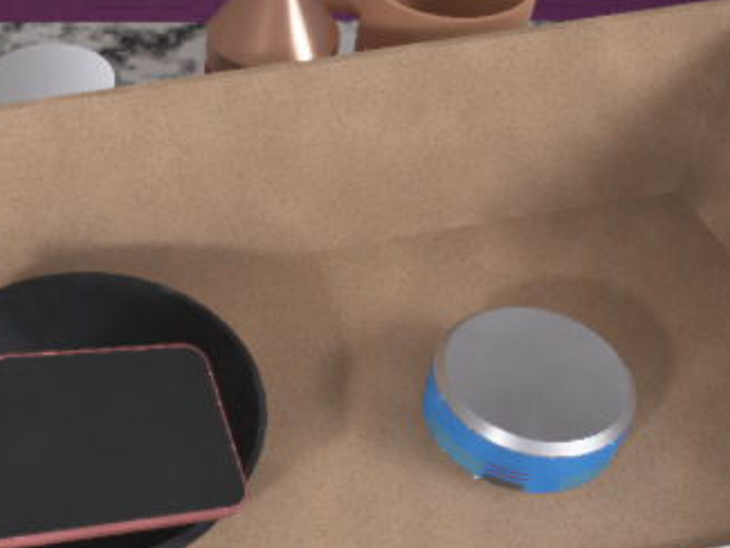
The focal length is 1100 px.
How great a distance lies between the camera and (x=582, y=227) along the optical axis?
0.63 meters

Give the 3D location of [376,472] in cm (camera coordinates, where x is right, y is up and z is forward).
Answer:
(0.4, -8.8, 49.5)

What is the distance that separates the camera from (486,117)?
56.9 cm

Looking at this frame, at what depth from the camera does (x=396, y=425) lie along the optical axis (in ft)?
1.69

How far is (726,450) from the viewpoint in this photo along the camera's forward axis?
20.99 inches

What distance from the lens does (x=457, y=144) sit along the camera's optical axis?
1.886ft

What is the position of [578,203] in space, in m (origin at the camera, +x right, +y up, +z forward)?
(0.111, 0.037, 0.640)

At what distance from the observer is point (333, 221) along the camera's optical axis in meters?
0.58

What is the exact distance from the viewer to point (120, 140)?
1.620ft

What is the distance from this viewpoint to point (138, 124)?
492 millimetres

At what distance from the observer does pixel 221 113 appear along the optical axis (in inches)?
19.90

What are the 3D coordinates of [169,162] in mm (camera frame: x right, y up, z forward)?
(-91, 53, 514)
